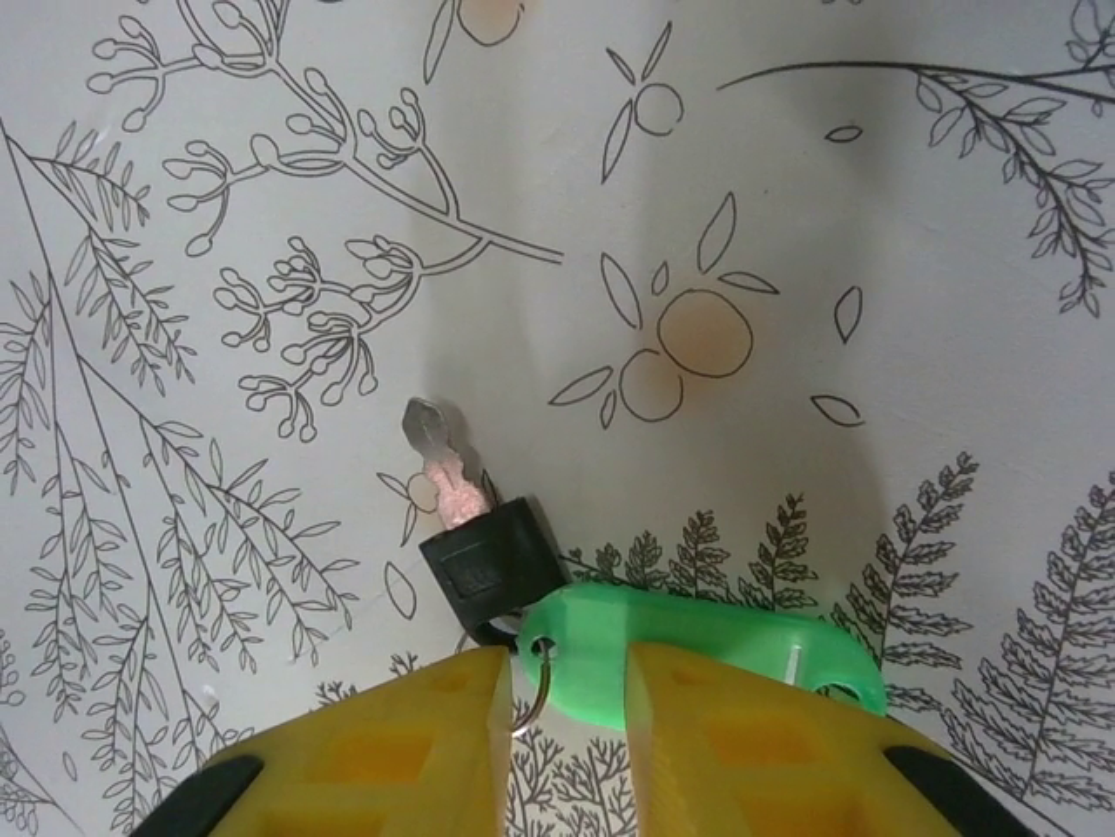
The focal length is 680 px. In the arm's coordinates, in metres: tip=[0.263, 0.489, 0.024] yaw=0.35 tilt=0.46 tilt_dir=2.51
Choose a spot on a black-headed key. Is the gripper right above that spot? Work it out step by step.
Black-headed key: pixel (493, 562)
Where the gripper would land: (575, 670)
Error right in the picture ≈ -0.013 m
Error up in the picture ≈ 0.015 m
Picture right, in the arm's axes = (cos(yaw), sin(yaw)) = (cos(0.35), sin(0.35)) = (0.939, 0.343)
Picture up, in the arm's axes = (-sin(yaw), cos(yaw)) = (-0.343, 0.939)
Move = error right × picture right + error up × picture up = -0.013 × (0.939, 0.343) + 0.015 × (-0.343, 0.939) = (-0.017, 0.010) m
Goal = tip + move = (0.263, 0.489) + (-0.017, 0.010) = (0.246, 0.499) m
Distance to move = √((-0.017)² + 0.010²) = 0.01972 m
Lined up (within 0.02 m)? 0.01972 < 0.02, so yes
